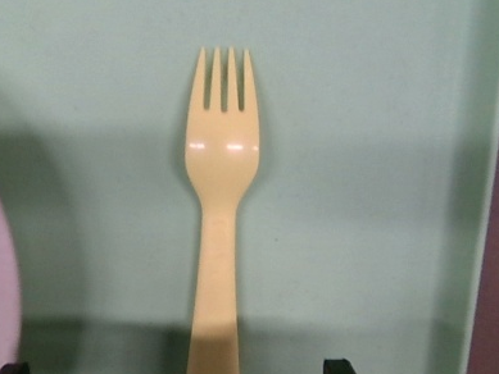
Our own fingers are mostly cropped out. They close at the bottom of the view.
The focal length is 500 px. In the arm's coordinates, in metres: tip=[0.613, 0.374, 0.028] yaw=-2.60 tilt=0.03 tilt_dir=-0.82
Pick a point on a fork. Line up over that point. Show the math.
Fork: at (219, 265)
Spot straight below the gripper: (182, 341)
Error right in the picture ~ 0.014 m
Error up in the picture ~ 0.030 m
Picture right, in the arm's axes = (cos(yaw), sin(yaw)) = (cos(-2.60), sin(-2.60)) = (-0.857, -0.516)
Picture up, in the arm's axes = (-sin(yaw), cos(yaw)) = (0.516, -0.857)
Move = error right * picture right + error up * picture up = 0.014 * (-0.857, -0.516) + 0.030 * (0.516, -0.857) = (0.003, -0.033) m
Goal = tip + move = (0.613, 0.374) + (0.003, -0.033) = (0.616, 0.341) m
Distance to move = sqrt(0.003**2 + (-0.033)**2) = 0.033 m
Lined up to begin with (within 0.02 m)? 0.033 >= 0.02, so no
